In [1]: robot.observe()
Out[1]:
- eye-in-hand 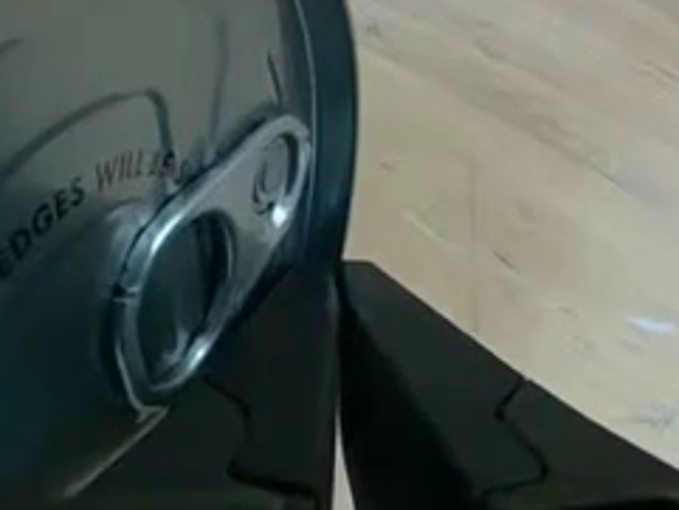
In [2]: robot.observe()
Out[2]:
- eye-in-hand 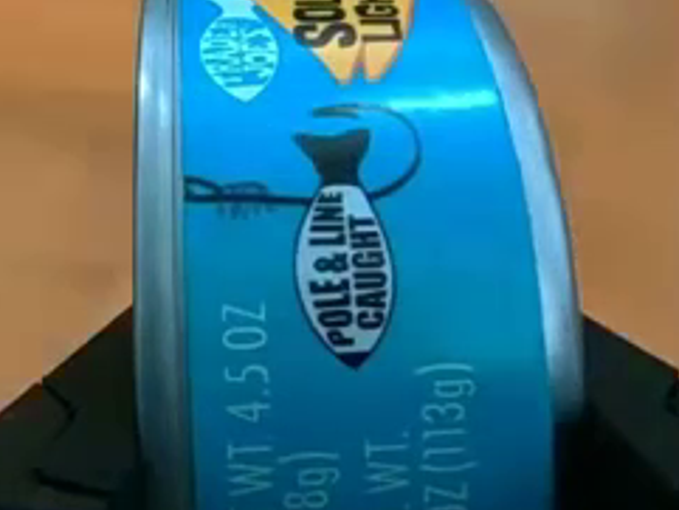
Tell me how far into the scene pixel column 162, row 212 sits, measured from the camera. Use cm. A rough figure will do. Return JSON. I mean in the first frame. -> {"estimate_cm": 10}
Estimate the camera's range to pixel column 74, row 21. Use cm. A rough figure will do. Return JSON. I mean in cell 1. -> {"estimate_cm": 8}
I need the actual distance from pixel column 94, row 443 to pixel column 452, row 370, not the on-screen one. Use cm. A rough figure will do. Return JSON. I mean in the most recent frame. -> {"estimate_cm": 3}
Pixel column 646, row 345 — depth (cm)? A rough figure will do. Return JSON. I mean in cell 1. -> {"estimate_cm": 14}
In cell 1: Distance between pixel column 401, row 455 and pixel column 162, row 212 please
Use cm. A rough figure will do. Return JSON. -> {"estimate_cm": 4}
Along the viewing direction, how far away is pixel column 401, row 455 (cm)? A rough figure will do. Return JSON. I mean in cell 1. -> {"estimate_cm": 8}
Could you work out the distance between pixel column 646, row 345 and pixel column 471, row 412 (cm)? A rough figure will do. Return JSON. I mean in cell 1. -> {"estimate_cm": 7}
